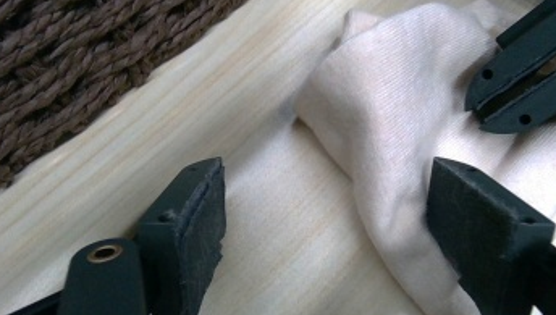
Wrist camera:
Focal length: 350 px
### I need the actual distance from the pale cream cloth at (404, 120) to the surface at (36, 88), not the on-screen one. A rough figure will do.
around 0.10 metres

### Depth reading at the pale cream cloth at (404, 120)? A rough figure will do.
around 0.09 metres

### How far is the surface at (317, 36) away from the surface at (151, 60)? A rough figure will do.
around 0.06 metres

